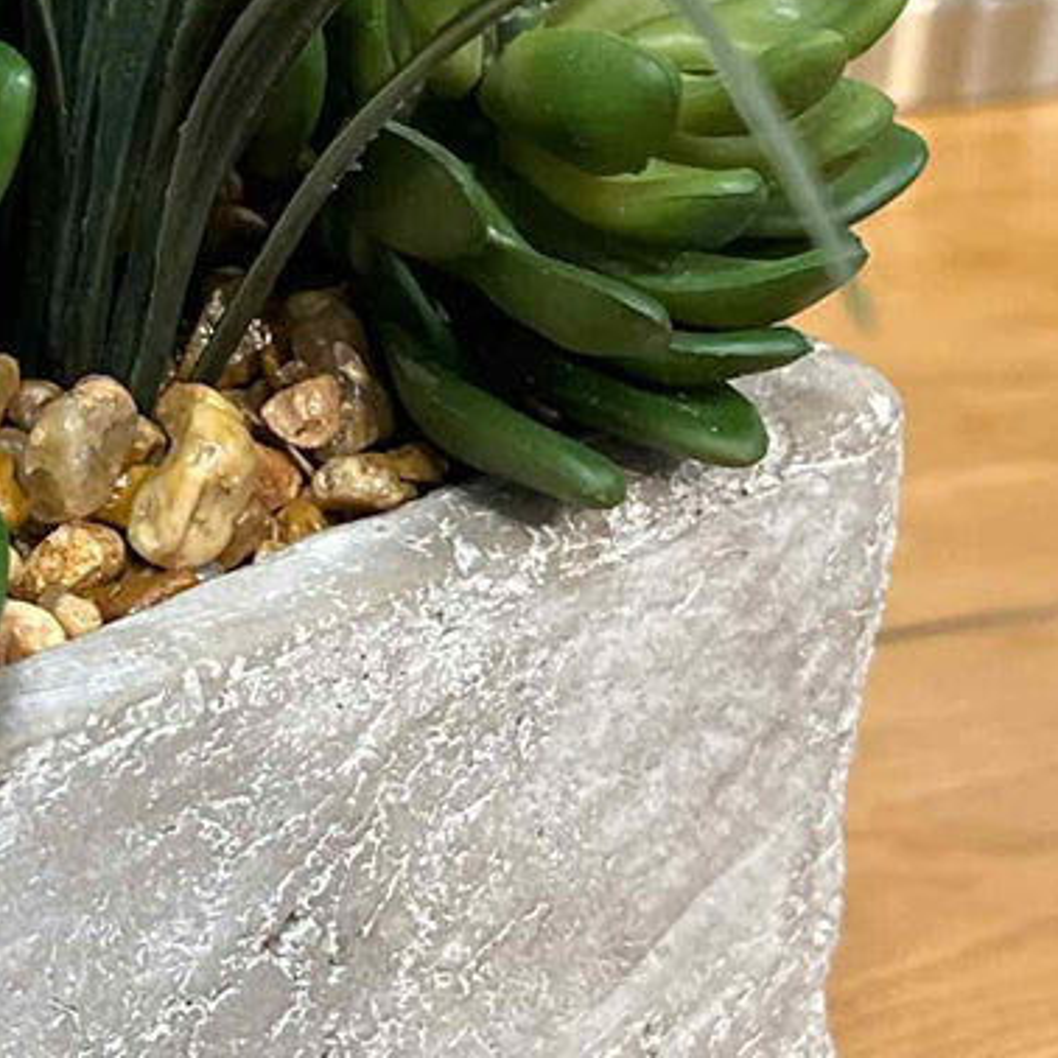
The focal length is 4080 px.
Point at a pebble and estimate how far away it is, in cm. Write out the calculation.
Pixel: (194, 480)
Endpoints: (172, 566), (216, 393)
Size in pixels = √((216 − 172)² + (566 − 393)²) = 179 px
True size ≈ 1.5 cm
Distance from the camera = focal length × true size ÷ size in pixels = 4080 × 1.5 ÷ 179 = 34.2 cm
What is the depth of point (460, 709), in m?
0.34
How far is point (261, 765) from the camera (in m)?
0.33
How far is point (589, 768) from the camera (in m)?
0.36
